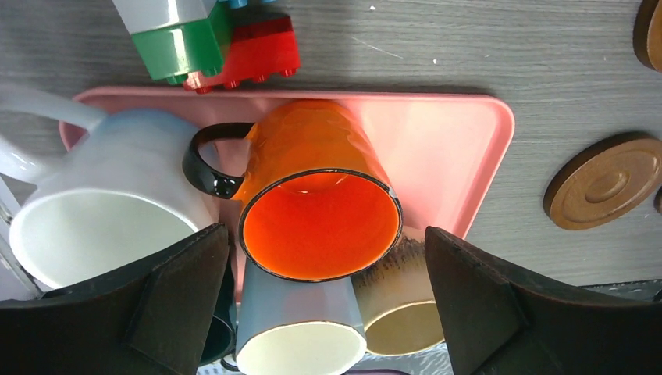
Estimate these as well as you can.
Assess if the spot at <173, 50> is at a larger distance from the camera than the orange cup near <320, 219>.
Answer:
no
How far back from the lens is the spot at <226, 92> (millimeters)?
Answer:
About 202 mm from the camera.
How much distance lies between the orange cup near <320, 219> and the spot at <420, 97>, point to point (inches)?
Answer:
The distance is about 4.2 in.
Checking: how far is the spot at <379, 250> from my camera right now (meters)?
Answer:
Maybe 0.203 m.
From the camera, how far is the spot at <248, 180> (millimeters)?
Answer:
Around 170 mm.
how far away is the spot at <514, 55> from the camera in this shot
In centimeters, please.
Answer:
About 22.8 cm from the camera.
